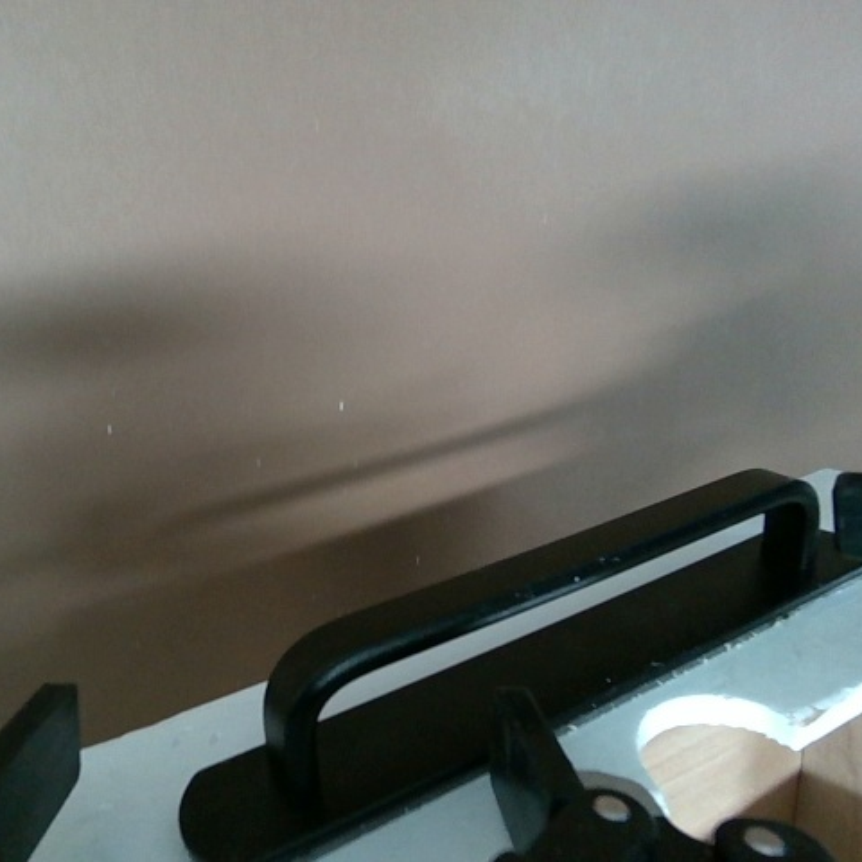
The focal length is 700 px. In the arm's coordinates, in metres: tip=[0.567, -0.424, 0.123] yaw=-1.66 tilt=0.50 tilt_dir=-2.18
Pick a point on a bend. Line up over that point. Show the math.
Bend: pixel (297, 719)
Where the gripper would land: (285, 701)
Gap right in the picture ≈ -0.004 m
Gap up in the picture ≈ 0.011 m (measured parallel to the ground, though from here the point appears below the landing spot)
Picture right, in the arm's axes = (cos(yaw), sin(yaw)) = (cos(-1.66), sin(-1.66)) = (-0.089, -0.996)
Picture up, in the arm's axes = (-sin(yaw), cos(yaw)) = (0.996, -0.089)
Move = gap right × picture right + gap up × picture up = -0.004 × (-0.089, -0.996) + 0.011 × (0.996, -0.089) = (0.011, 0.003) m
New position = tip + move = (0.567, -0.424) + (0.011, 0.003) = (0.578, -0.421) m
Length of the move = √(0.011² + 0.003²) = 0.011 m
Lined up already (within 0.02 m)? 0.011 < 0.02, so yes
